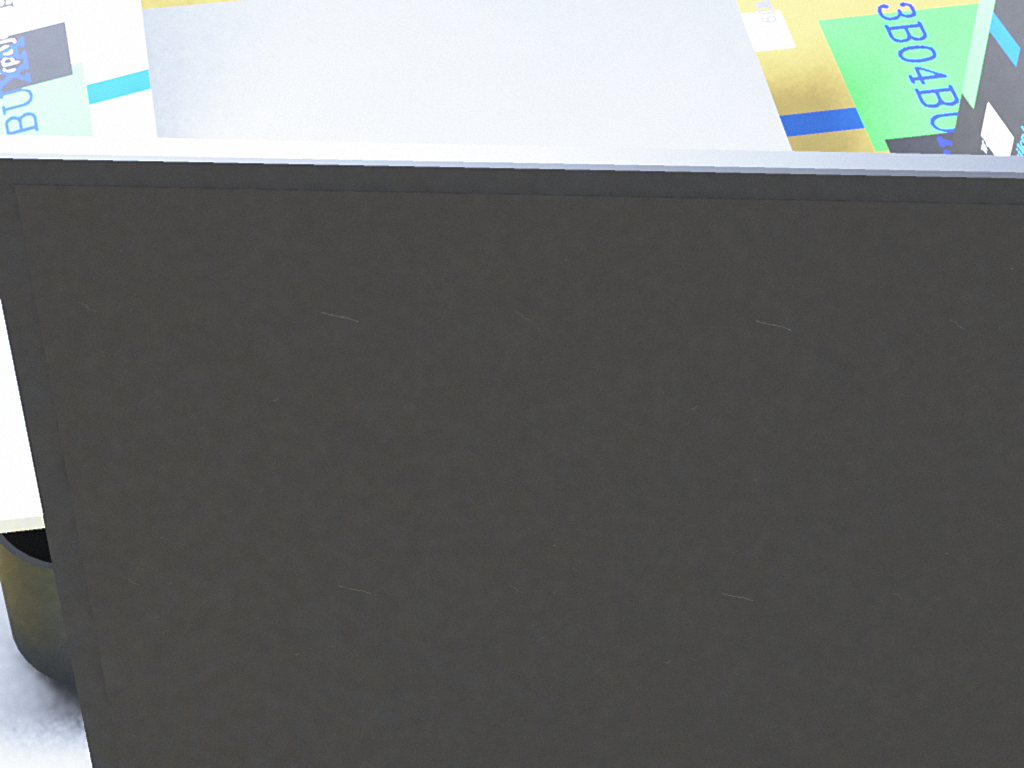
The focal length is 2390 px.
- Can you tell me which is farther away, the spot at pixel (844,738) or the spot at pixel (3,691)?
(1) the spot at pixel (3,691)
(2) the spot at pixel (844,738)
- (1)
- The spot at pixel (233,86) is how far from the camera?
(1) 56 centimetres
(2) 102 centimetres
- (2)
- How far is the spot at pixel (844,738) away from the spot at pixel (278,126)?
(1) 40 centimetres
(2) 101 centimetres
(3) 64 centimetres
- (1)
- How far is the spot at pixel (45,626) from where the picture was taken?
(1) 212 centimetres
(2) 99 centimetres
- (2)
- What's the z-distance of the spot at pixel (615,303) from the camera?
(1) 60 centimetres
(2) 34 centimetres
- (1)
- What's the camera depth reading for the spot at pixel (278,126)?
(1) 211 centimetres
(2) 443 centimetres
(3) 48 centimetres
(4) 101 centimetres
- (4)
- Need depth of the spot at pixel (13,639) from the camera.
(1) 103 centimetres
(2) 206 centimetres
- (1)
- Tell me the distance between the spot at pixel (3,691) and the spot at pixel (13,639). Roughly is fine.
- 3 centimetres.
